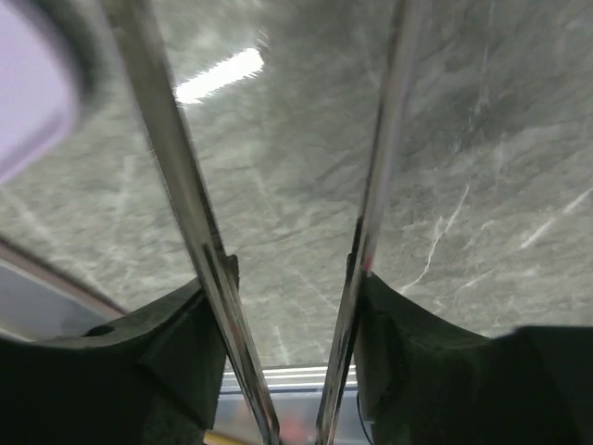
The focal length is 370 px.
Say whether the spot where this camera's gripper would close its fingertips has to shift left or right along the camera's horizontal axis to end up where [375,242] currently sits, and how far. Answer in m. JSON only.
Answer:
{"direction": "right", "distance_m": 0.044}

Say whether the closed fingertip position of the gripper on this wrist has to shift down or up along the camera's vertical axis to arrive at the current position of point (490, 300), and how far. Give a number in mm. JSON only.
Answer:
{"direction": "down", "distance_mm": 32}

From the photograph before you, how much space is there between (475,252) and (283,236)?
0.339 ft

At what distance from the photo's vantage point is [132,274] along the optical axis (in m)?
0.25

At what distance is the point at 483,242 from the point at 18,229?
0.885ft

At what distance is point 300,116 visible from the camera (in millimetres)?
139

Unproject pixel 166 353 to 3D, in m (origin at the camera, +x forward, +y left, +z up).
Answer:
(0.077, 0.029, -0.028)

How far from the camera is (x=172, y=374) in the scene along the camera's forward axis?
81 millimetres

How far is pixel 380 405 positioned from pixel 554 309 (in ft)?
0.67

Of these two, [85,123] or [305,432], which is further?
[305,432]

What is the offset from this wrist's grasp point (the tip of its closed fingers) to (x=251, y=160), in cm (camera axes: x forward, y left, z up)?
(1.0, 1.7, 4.4)

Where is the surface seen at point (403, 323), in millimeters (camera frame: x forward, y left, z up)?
(80, -22, -23)

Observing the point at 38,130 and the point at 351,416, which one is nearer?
the point at 38,130

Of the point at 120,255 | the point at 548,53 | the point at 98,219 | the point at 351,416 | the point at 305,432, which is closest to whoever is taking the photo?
the point at 548,53

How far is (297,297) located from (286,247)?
0.190ft

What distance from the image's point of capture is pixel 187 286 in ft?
0.36

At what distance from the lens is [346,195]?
16.9 centimetres

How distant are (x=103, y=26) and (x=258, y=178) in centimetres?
8.0

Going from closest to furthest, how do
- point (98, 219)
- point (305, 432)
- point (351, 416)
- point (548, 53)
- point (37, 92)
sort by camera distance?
1. point (548, 53)
2. point (37, 92)
3. point (98, 219)
4. point (351, 416)
5. point (305, 432)

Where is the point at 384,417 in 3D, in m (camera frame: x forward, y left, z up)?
(0.080, -0.018, -0.044)

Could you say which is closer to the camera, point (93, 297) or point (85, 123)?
point (85, 123)

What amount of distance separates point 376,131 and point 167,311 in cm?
9.9

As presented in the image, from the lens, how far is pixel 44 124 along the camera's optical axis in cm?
14.8

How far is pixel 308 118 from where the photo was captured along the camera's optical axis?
0.14 meters

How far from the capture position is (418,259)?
0.20 meters

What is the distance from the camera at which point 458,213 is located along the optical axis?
17.1 cm

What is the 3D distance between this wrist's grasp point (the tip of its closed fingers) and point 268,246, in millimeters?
60
